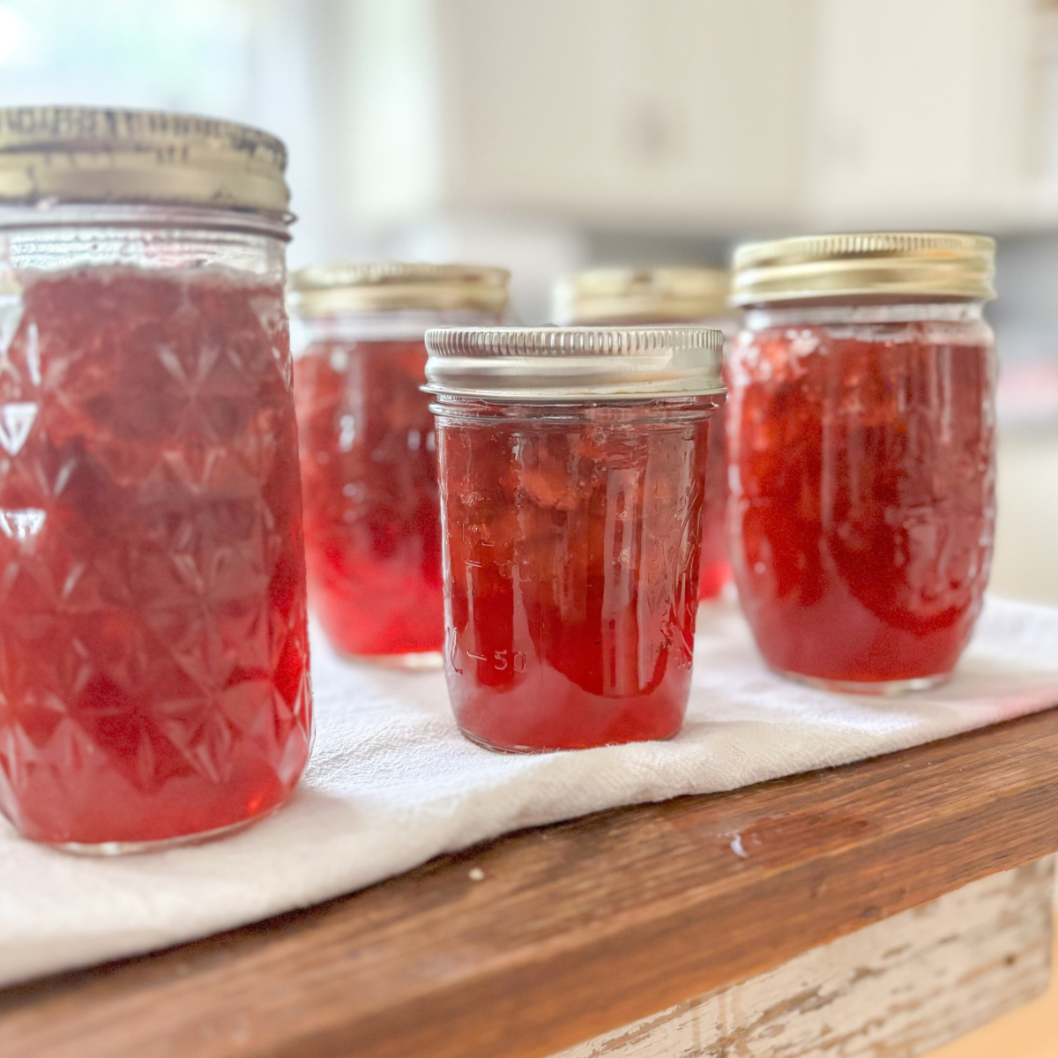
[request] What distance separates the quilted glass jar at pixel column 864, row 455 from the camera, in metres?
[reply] 0.39 metres
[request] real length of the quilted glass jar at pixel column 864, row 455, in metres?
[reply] 0.11 metres
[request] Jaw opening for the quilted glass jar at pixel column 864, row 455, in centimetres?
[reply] 7 centimetres
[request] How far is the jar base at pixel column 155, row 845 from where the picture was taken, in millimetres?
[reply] 318 millimetres
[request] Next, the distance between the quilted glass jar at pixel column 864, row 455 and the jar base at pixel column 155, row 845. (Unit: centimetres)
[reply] 19 centimetres
